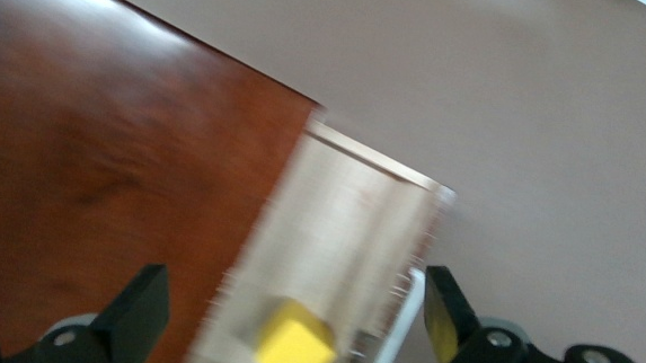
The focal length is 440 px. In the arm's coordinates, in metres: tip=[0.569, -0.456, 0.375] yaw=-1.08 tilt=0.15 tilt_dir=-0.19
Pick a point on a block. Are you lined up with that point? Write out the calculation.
Block: pixel (295, 350)
Where the gripper would land: (287, 197)
Gap right in the picture ~ 0.003 m
Gap up in the picture ~ -0.123 m
Picture right, in the arm's axes = (cos(yaw), sin(yaw)) = (cos(-1.08), sin(-1.08)) = (0.471, -0.882)
Picture up, in the arm's axes = (-sin(yaw), cos(yaw)) = (0.882, 0.471)
Move = gap right * picture right + gap up * picture up = 0.003 * (0.471, -0.882) + (-0.123) * (0.882, 0.471) = (-0.107, -0.061) m
Goal = tip + move = (0.569, -0.456) + (-0.107, -0.061) = (0.462, -0.517) m
Distance to move = sqrt((-0.107)**2 + (-0.061)**2) = 0.123 m
Lined up (within 0.02 m)? 0.123 >= 0.02, so no
